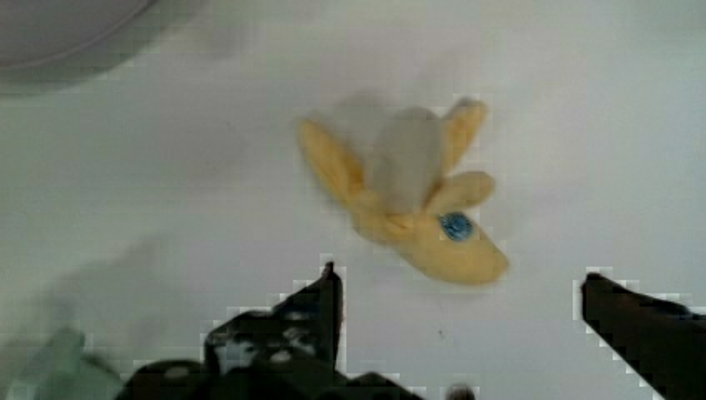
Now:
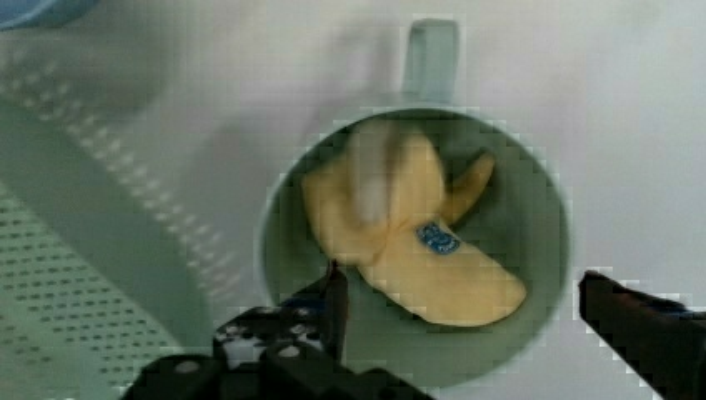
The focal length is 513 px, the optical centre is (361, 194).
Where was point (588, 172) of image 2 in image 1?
out of view
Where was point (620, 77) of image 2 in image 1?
out of view
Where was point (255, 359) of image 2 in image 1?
on the gripper
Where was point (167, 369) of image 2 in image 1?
on the gripper
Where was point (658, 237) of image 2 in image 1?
out of view
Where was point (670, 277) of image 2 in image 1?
out of view
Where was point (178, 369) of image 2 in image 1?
on the gripper
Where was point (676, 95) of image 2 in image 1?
out of view
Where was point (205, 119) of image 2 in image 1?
out of view
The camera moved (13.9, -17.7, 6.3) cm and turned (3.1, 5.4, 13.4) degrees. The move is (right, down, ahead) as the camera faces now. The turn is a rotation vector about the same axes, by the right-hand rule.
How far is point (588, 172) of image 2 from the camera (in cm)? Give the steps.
In image 1: out of view, so can't triangulate
Estimated depth ≈ 26.1 cm
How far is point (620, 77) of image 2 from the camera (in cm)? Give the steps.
In image 1: out of view, so can't triangulate
Estimated depth ≈ 25.6 cm
